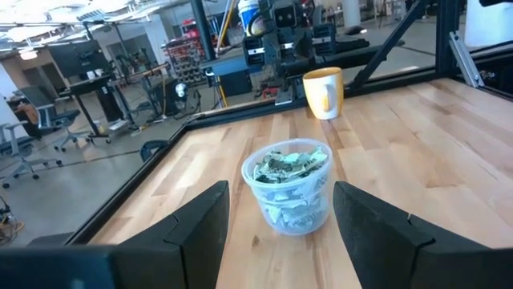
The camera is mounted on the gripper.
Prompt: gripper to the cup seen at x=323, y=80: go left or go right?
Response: Right.

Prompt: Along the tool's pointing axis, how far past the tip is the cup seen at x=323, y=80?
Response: Approx. 14.8 inches.

